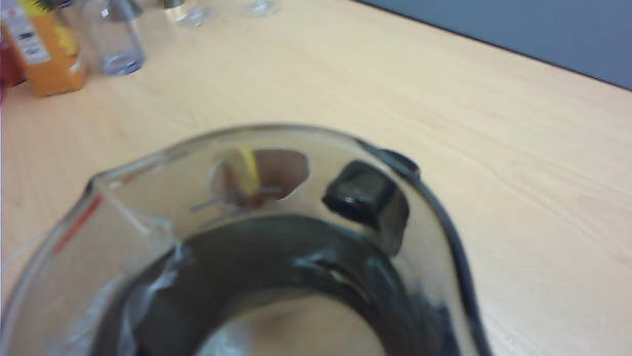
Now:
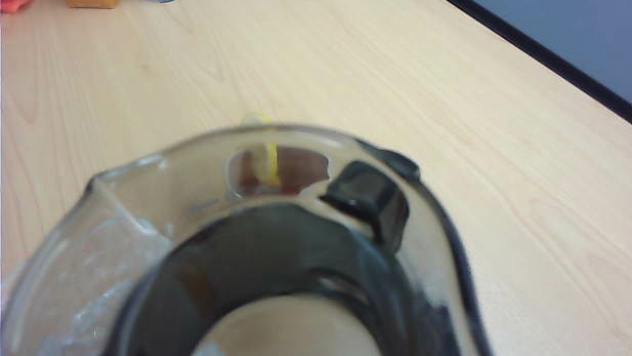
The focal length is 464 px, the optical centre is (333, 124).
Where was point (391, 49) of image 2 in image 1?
[351, 65]
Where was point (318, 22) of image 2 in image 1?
[277, 57]
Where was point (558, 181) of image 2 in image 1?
[532, 140]
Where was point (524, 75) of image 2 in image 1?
[479, 58]
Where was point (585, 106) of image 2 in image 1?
[541, 71]
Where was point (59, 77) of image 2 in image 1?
[39, 161]
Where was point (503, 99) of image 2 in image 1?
[464, 82]
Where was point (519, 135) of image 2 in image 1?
[487, 110]
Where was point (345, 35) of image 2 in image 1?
[306, 63]
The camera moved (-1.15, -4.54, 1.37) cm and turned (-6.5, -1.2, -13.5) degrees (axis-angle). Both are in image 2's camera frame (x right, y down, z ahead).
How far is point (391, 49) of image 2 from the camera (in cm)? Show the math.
Match in image 1: (351, 65)
Lens distortion: small
Corrected for the turn = (351, 65) rotated by (6.5, 1.2, 13.5) degrees = (381, 18)
Disparity in y = 18 - 49 = -31 px
Pixels from centre = 18 - 124 = -106 px
Depth = (focal length * move down - pixels from centre * move ahead) / disparity = (464 * (-4.54) - (-106) * 1.37) / (-31) = (-2106.56 - (-145.22)) / (-31) = -1961.34 / (-31) = 63.3 cm
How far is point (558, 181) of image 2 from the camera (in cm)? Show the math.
Match in image 1: (532, 140)
Lens distortion: small
Corrected for the turn = (532, 140) rotated by (6.5, 1.2, 13.5) degrees = (540, 135)
Disparity in y = 135 - 181 = -46 px
Pixels from centre = 135 - 124 = 11 px
Depth = (focal length * move down - pixels from centre * move ahead) / disparity = (464 * (-4.54) - 11 * 1.37) / (-46) = (-2106.56 - 15.07) / (-46) = -2121.63 / (-46) = 46.1 cm
